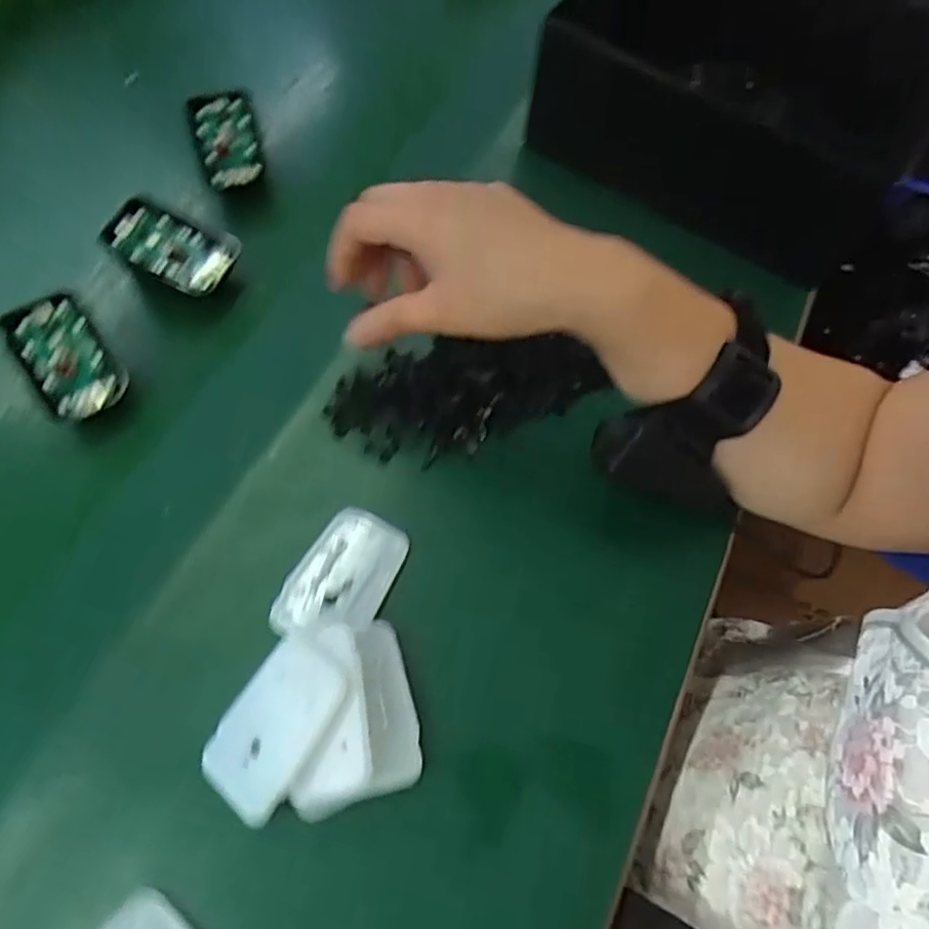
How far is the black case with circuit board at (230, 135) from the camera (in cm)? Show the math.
Edge pixels: (214, 93), (240, 188)
Actual span ≈ 6.7 cm
Apparent span = √((240 - 214)² + (188 - 93)²) = 98 px
Focal length ≈ 660 px
Depth = focal length · actual span / apparent span = 660 · 6.7 / 98 = 45.1 cm
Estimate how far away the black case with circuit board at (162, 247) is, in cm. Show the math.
Edge pixels: (107, 222), (229, 275)
Actual span ≈ 8.0 cm
Apparent span = √((229 - 107)² + (275 - 222)²) = 133 px
Depth = focal length · actual span / apparent span = 660 · 8.0 / 133 = 39.7 cm
